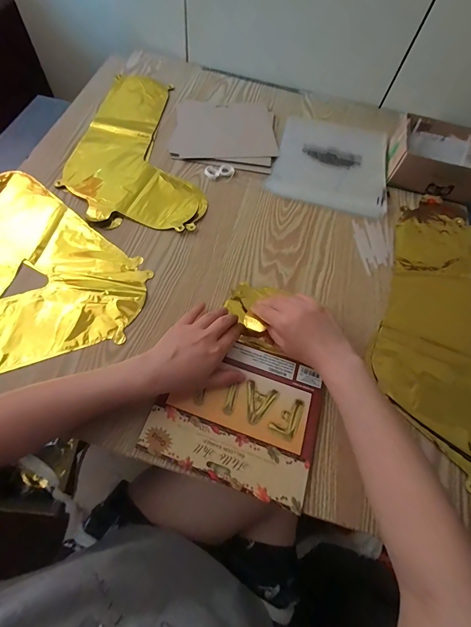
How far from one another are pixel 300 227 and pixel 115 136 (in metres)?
0.398

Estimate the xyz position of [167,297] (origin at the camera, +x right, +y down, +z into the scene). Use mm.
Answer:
(-100, -24, 453)

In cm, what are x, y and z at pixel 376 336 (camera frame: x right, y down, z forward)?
(19.8, 3.0, 45.9)

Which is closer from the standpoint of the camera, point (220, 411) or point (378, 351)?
point (220, 411)

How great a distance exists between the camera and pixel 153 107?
612mm

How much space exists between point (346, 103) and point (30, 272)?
760 mm

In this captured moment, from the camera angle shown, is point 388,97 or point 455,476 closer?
point 455,476

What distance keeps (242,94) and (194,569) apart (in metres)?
0.835

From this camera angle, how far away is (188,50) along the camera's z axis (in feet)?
2.231

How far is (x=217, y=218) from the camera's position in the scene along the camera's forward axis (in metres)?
0.517

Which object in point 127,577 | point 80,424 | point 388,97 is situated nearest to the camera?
point 127,577

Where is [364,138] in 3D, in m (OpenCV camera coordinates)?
(0.266, -0.363, 0.639)

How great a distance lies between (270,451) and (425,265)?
386mm

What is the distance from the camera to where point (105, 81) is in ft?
2.066

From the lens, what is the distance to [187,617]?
289mm

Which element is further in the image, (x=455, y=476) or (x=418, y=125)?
(x=418, y=125)

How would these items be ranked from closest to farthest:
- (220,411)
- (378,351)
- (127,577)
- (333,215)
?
(127,577) → (220,411) → (378,351) → (333,215)

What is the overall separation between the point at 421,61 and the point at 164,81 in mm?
536

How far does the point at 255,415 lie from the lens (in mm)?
394

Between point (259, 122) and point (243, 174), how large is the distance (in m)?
0.141

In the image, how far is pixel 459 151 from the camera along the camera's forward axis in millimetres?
583

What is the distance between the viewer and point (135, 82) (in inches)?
24.61

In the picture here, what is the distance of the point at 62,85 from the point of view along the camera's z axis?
0.936m
